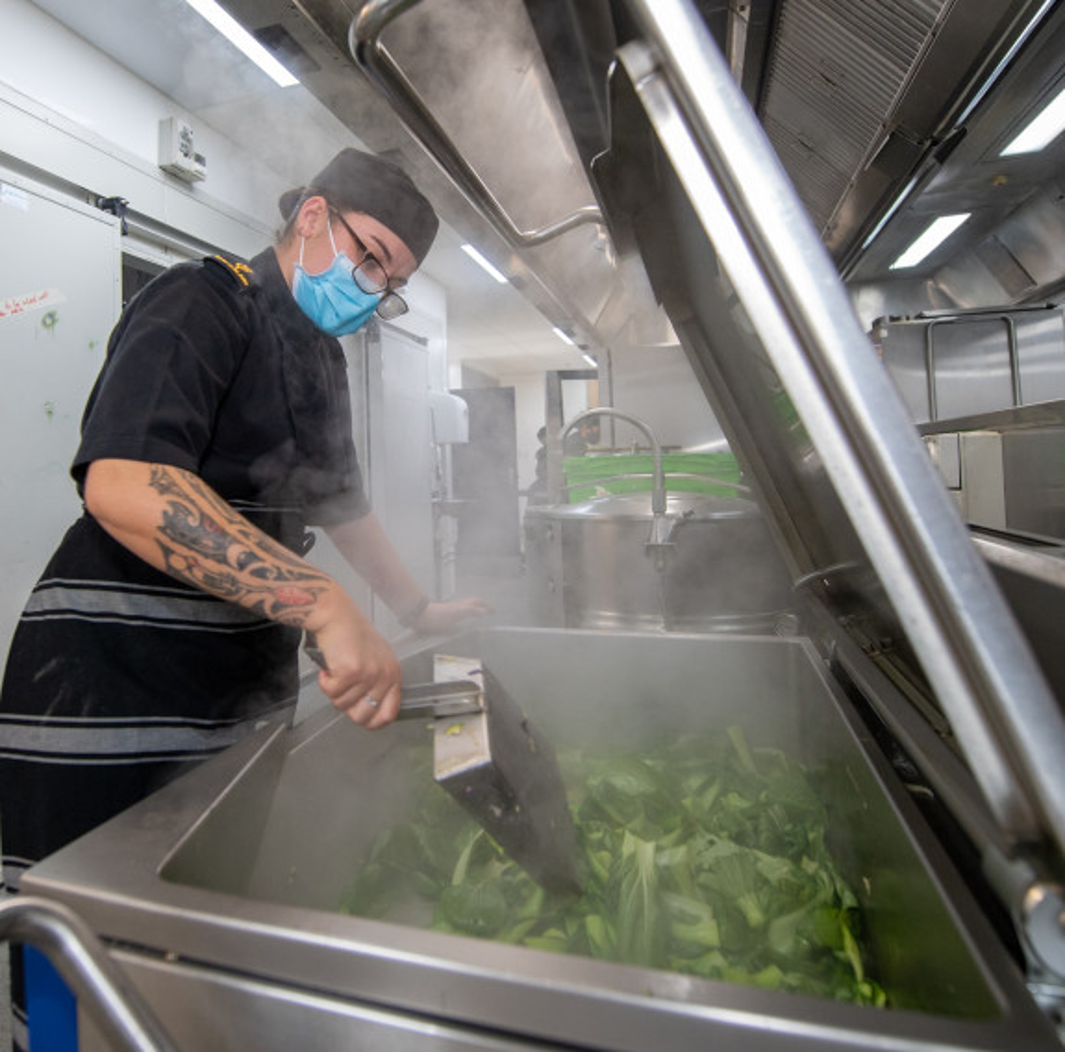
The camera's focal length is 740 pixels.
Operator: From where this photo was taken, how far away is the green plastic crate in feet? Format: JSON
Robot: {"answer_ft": 7.0}
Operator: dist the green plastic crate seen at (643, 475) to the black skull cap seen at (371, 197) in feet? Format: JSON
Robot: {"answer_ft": 3.9}
